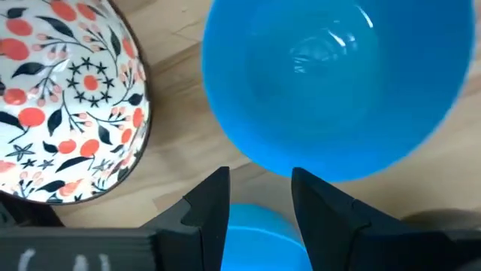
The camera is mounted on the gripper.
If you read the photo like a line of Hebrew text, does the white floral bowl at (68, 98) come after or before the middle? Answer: after
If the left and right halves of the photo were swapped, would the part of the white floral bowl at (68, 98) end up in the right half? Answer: yes
